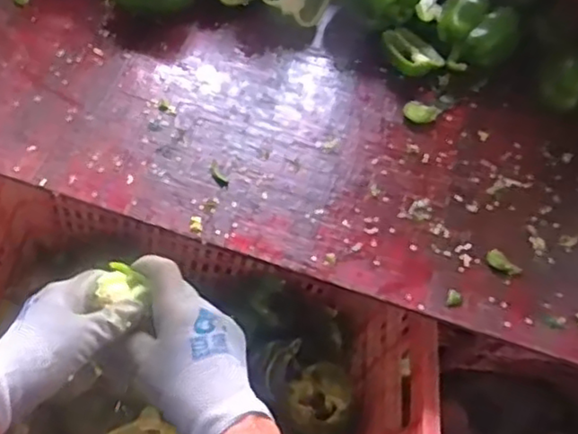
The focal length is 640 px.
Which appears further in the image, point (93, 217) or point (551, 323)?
point (93, 217)

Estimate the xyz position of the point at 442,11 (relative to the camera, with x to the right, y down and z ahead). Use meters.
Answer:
(0.184, -0.254, 0.819)

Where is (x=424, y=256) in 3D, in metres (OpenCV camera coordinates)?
(0.128, 0.037, 0.667)

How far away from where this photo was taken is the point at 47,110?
644 mm

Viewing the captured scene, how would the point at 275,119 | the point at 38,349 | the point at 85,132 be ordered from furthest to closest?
the point at 275,119 > the point at 85,132 > the point at 38,349

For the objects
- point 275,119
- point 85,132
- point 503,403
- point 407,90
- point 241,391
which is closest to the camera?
point 241,391

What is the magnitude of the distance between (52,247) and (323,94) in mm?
419

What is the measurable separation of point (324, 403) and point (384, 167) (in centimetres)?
29.3

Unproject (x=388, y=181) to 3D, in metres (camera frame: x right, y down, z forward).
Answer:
(0.101, -0.038, 0.706)

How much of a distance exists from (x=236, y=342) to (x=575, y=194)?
45.6 cm

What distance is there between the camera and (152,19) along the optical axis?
77.7 cm

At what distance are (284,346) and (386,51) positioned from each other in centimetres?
39.0

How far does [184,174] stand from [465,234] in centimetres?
29.1

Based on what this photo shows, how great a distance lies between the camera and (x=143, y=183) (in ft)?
2.07

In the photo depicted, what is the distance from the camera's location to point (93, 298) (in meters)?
0.46

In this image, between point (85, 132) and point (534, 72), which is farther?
point (534, 72)

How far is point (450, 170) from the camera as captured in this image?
2.408 ft

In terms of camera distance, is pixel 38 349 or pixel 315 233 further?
pixel 315 233

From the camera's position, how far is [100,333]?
0.43 meters

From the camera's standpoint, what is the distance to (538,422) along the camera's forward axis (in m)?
0.95

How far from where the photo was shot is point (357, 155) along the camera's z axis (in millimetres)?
713

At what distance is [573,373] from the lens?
936 mm

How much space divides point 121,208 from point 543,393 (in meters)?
0.64
